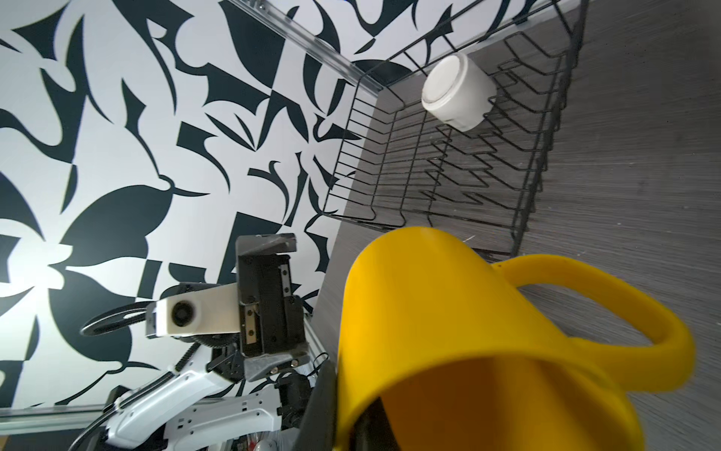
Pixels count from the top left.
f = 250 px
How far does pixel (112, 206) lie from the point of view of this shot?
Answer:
56.3 centimetres
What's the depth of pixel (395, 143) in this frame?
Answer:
64.4 centimetres
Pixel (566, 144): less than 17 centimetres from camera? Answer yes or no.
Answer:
no
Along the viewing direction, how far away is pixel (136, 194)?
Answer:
57.8 centimetres
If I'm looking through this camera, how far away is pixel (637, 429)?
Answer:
6.8 centimetres
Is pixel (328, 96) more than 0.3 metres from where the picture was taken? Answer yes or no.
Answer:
yes
